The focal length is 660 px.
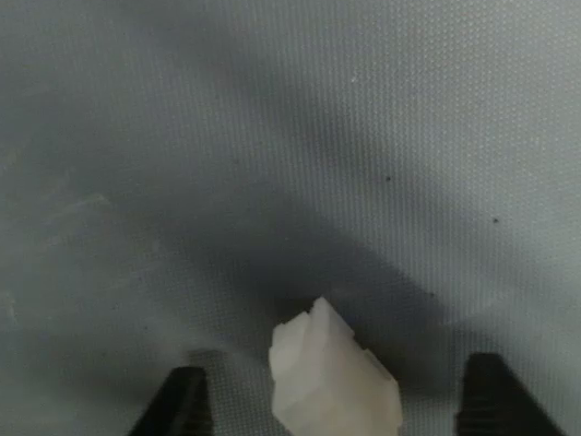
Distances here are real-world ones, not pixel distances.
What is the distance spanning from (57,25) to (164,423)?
62 millimetres

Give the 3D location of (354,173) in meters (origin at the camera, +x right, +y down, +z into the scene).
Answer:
(0.010, -0.007, 0.108)

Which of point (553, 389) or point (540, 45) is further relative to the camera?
point (553, 389)

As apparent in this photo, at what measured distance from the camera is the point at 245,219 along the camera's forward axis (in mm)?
111

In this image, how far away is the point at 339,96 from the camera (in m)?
0.104

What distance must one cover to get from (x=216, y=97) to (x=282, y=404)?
0.164 ft

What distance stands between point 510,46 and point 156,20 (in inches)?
2.11

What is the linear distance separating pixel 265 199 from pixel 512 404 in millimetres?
51

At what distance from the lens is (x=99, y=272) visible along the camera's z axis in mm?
113

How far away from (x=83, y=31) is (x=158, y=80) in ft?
0.041

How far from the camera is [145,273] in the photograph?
11.3cm

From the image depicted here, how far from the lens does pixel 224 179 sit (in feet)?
0.355

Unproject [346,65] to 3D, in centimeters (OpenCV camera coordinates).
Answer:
(0.9, -2.3, 10.2)

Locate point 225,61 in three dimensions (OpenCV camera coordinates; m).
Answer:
(-0.010, -0.024, 0.102)

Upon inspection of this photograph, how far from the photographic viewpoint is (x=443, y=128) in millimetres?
106

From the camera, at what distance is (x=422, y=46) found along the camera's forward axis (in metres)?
0.101

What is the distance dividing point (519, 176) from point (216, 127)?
0.163 feet

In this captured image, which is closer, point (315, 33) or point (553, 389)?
point (315, 33)

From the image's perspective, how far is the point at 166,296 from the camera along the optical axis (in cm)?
11.5

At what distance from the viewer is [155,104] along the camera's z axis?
0.340ft
